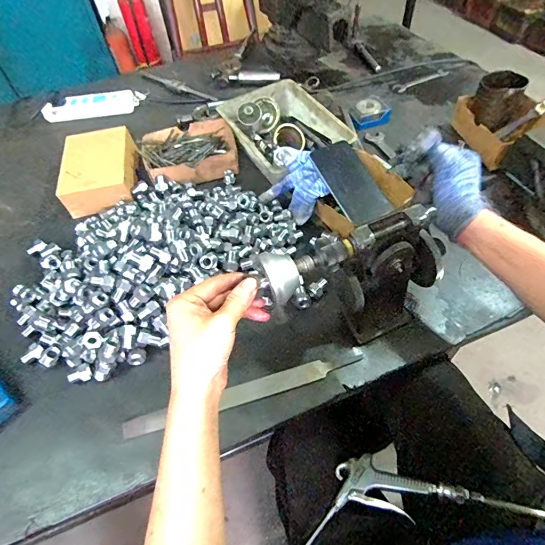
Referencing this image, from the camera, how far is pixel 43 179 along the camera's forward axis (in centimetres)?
74.5

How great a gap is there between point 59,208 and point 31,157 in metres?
0.209

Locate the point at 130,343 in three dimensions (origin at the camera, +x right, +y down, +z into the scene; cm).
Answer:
(-18.2, 9.1, 47.4)

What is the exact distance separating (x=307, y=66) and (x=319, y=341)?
761 mm

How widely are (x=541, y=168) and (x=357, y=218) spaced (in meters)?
0.279

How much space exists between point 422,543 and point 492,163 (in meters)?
0.605

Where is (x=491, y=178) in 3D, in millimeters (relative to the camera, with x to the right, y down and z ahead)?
(388, -167, 655)

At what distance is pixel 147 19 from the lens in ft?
6.624

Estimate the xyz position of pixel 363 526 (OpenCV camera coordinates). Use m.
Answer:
(0.115, 0.322, 0.469)

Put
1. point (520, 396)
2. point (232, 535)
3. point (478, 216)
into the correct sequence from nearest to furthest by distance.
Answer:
point (478, 216), point (232, 535), point (520, 396)

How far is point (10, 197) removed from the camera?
2.387 feet

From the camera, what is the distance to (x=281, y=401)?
0.451 meters

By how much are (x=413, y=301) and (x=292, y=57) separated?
768mm

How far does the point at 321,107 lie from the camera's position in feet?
2.336

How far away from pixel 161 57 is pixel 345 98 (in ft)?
5.789

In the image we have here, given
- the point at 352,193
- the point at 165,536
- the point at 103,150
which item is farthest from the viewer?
the point at 103,150

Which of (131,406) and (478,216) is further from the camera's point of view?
(131,406)

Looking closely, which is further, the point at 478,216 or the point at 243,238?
the point at 243,238

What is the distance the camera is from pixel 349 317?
1.671ft

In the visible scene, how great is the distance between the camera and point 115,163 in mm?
663

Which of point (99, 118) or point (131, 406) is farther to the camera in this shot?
point (99, 118)

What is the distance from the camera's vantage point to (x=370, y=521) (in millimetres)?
471

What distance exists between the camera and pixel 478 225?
41.6cm
